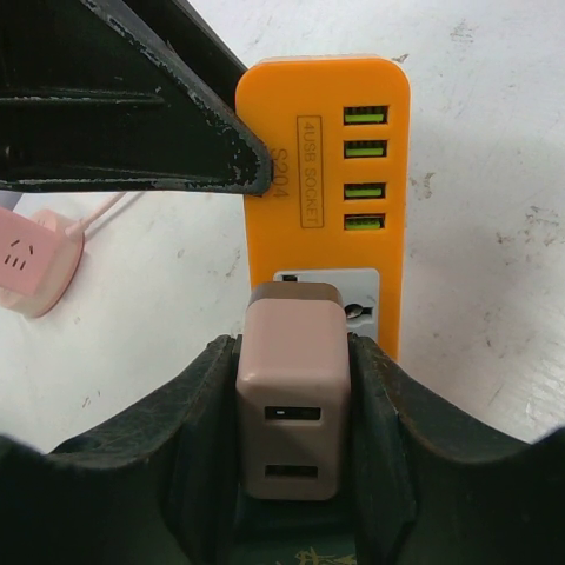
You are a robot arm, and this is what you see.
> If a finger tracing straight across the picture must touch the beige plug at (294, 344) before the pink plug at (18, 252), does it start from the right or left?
right
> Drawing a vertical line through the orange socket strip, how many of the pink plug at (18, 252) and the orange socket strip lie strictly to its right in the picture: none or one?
none
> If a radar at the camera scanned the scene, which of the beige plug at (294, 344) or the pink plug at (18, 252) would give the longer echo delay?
the pink plug
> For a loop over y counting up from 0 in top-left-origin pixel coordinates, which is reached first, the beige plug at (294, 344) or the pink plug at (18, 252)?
the pink plug
